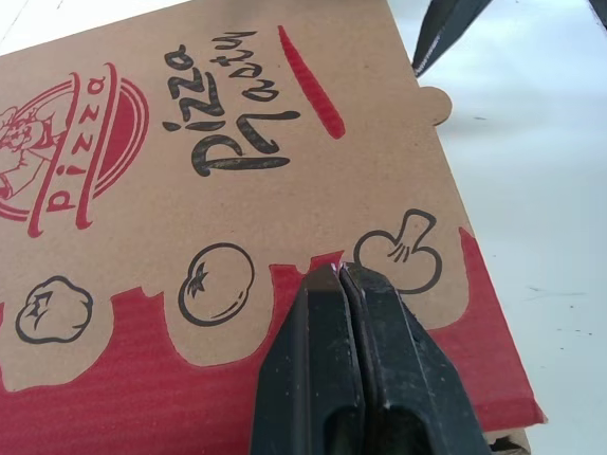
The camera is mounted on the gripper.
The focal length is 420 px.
### I'd like the distance from the camera to pixel 159,320.
(a) 3.4 cm
(b) 10.6 cm
(c) 6.0 cm
(b) 10.6 cm

### How far does pixel 257,358 lie from the point of view of this shot?
(a) 9.7 cm
(b) 45.9 cm
(c) 100.1 cm
(d) 21.1 cm
(a) 9.7 cm

### I'm wondering how far pixel 20,406 is from pixel 159,320.
(a) 0.4 cm
(b) 0.9 cm
(c) 1.9 cm
(d) 3.9 cm
(d) 3.9 cm

### depth of pixel 20,406
(a) 21.4 cm
(b) 10.2 cm
(c) 45.0 cm
(b) 10.2 cm

